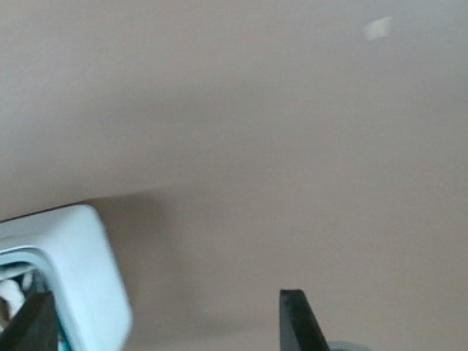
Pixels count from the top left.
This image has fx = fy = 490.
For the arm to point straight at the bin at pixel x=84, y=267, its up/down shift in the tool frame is 89 mm down.
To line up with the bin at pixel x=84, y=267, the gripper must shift left.
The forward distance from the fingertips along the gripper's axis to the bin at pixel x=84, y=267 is 252 mm.
